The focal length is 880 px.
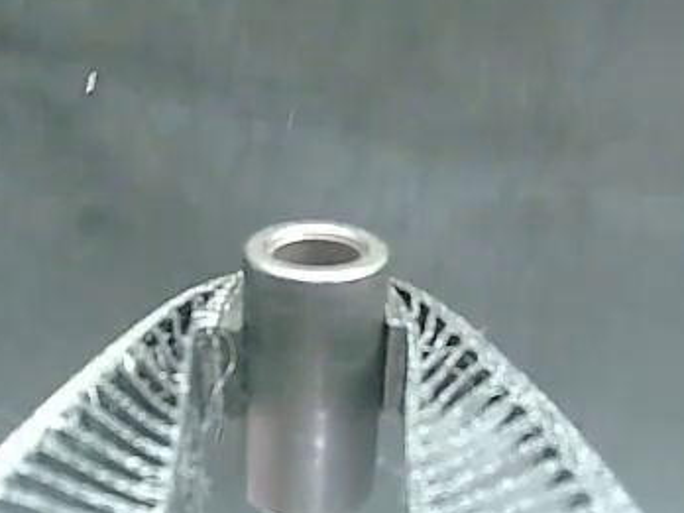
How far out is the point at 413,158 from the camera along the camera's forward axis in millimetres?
327

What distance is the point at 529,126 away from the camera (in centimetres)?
33.3

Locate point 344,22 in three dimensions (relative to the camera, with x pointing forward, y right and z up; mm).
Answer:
(328, 1, 88)

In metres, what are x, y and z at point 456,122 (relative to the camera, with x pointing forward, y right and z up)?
(0.330, 0.043, 0.050)

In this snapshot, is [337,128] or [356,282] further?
[337,128]

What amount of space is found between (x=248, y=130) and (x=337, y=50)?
4.5cm

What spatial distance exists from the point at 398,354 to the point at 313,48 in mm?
223

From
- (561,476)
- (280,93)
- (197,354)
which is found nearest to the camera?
(561,476)

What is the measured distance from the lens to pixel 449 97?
0.33 m

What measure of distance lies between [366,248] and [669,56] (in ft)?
0.86

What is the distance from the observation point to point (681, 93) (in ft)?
1.12

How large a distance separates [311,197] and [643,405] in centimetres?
14.3

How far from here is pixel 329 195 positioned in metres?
0.32

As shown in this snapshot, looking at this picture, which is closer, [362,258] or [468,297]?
[362,258]

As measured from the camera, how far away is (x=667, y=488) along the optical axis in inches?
12.85

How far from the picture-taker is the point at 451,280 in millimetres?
325

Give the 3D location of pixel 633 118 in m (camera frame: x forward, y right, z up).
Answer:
(0.337, 0.113, 0.053)

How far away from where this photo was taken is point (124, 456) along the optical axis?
9.6 centimetres

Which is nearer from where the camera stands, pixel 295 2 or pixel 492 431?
pixel 492 431

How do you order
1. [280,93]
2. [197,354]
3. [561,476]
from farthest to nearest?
[280,93], [197,354], [561,476]

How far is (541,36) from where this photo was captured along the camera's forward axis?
0.34 metres

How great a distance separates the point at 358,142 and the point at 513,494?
24.3 cm

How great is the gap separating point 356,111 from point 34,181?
11.8cm
